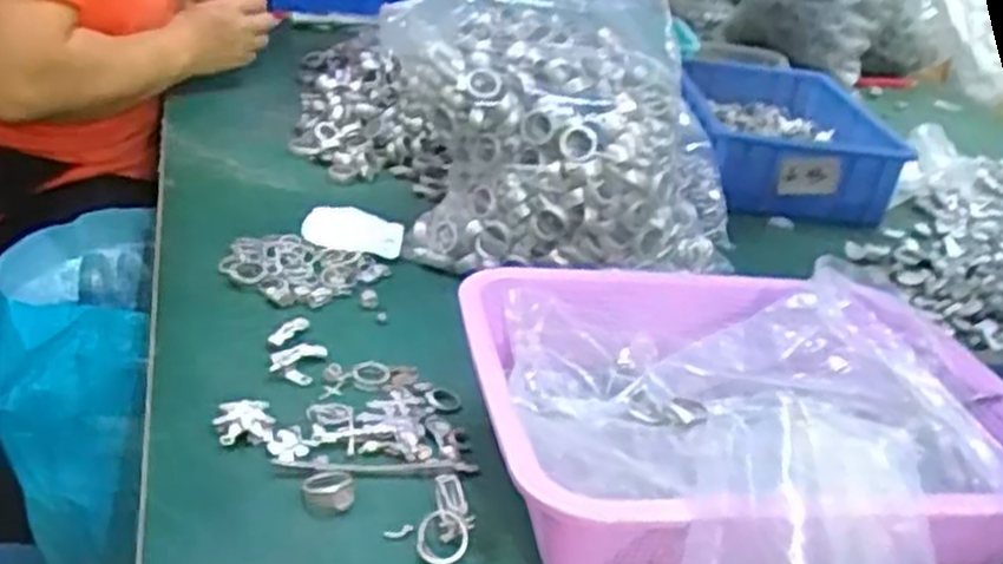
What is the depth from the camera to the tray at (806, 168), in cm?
104.0
